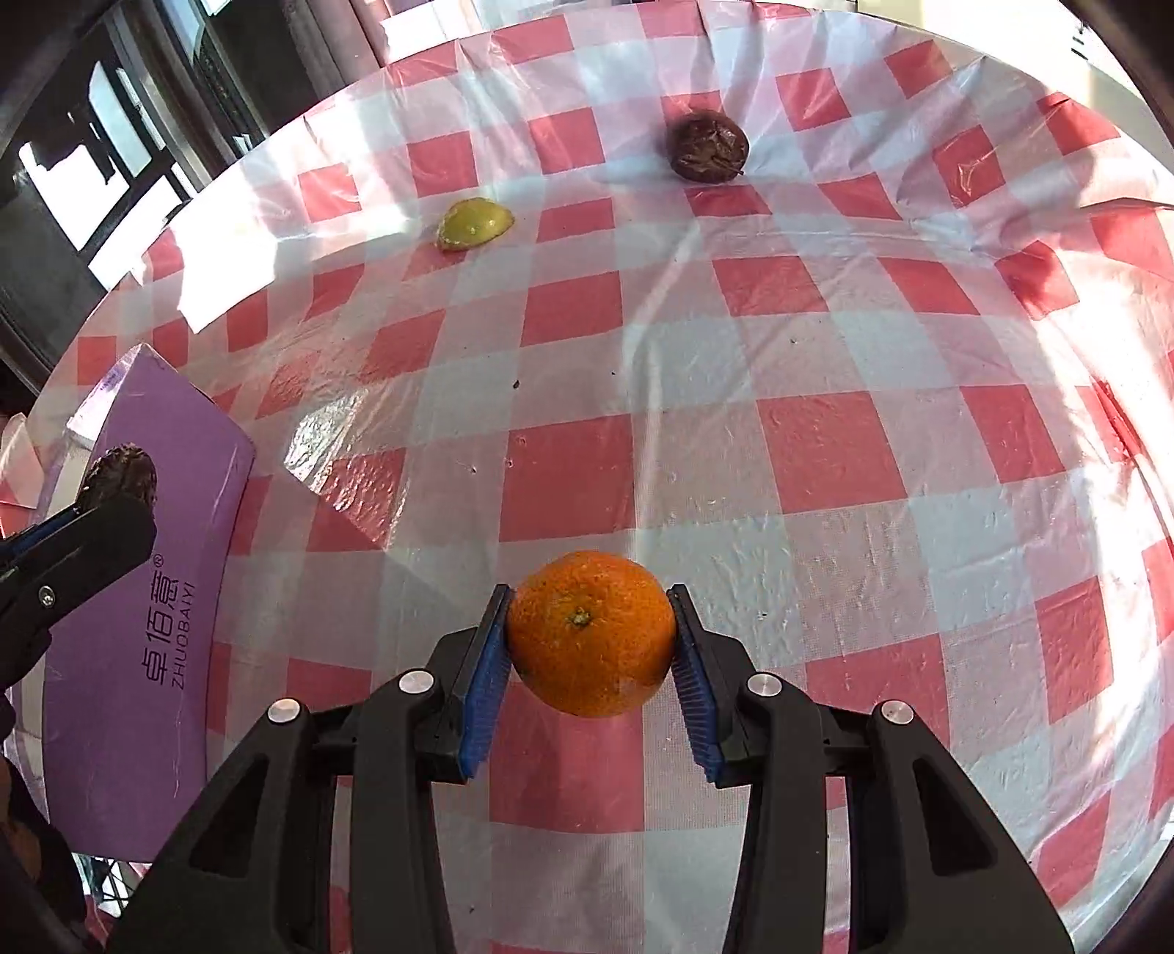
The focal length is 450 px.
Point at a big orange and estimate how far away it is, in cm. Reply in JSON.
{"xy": [588, 624], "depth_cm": 9.4}
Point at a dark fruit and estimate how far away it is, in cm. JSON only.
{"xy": [706, 144], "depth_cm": 25.1}
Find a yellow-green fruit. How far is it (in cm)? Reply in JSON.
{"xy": [470, 223], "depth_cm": 29.0}
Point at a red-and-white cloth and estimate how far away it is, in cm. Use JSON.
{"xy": [862, 389], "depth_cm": 17.8}
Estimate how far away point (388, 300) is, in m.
0.299
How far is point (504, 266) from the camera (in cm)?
28.0
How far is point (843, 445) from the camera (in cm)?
16.8
